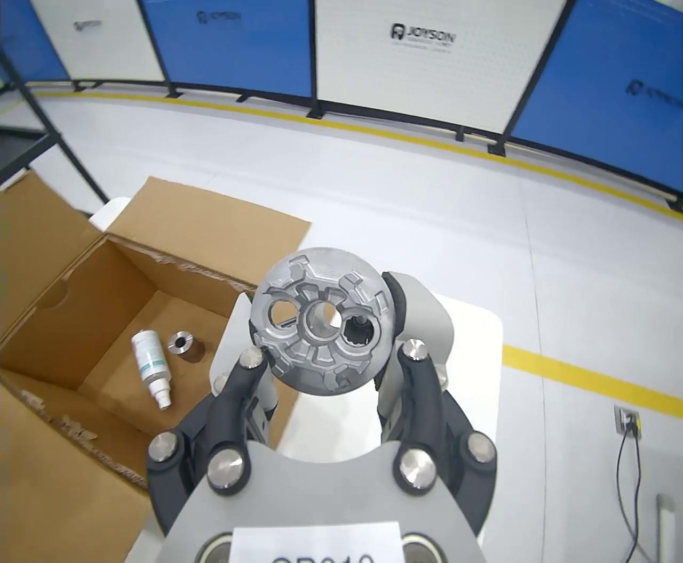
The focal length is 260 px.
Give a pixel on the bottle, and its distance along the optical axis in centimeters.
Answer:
[150,366], 37.7 centimeters

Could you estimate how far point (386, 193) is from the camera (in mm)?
1637

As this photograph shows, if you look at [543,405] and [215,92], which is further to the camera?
[215,92]

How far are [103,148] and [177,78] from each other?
1156 mm

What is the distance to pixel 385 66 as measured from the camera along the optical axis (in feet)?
6.06

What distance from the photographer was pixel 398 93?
6.433 ft

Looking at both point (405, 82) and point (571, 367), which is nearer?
point (571, 367)

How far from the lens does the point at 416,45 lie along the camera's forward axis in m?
1.68

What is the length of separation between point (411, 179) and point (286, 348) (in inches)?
72.26

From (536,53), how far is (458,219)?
120.1 cm

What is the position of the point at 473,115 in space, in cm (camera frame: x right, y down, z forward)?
(102.3, -123.1, 190.1)

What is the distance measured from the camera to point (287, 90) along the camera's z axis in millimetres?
2212

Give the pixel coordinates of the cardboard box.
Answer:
[53, 257]

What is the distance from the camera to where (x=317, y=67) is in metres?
1.99

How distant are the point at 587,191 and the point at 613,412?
60.34 inches

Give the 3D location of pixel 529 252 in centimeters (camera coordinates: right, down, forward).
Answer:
(105.9, -13.4, 140.2)

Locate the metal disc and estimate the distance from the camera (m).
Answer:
[320, 298], 0.101 m

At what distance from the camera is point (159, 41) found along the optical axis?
2.14 m

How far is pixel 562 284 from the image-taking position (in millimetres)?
1291

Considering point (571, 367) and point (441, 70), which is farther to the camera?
point (441, 70)
